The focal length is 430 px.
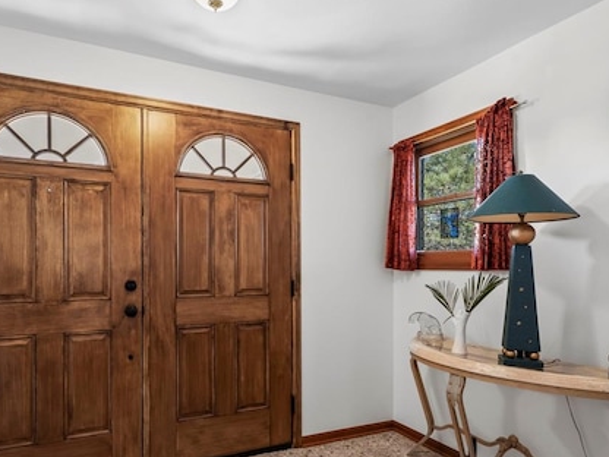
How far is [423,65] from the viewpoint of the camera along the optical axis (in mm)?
2929

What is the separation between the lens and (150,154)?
261 centimetres

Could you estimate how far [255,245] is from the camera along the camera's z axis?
9.68 feet

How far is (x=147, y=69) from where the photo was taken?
2641mm

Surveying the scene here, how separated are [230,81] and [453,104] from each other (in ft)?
5.02

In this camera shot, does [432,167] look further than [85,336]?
Yes

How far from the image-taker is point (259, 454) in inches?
111

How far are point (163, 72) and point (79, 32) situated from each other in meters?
0.51

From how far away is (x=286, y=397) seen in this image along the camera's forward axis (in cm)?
297

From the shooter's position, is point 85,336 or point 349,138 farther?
point 349,138

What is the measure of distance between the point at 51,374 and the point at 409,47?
2.80 metres

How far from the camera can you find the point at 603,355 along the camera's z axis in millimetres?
2207

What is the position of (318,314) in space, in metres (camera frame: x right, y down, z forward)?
(0.09, 0.64, 3.17)

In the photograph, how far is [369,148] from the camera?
351cm

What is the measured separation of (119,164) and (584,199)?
8.31ft

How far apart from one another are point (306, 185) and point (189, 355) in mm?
1453

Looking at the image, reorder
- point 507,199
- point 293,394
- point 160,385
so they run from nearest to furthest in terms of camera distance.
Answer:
point 507,199, point 160,385, point 293,394

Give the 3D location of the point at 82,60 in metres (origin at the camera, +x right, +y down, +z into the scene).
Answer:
(-1.30, -0.98, 2.45)

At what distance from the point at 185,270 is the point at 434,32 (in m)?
2.00

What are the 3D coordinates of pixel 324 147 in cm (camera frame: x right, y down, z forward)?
(13, -60, 329)

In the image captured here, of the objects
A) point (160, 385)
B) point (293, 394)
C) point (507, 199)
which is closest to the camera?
point (507, 199)

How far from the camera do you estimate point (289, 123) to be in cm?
315

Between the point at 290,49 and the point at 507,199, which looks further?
the point at 290,49
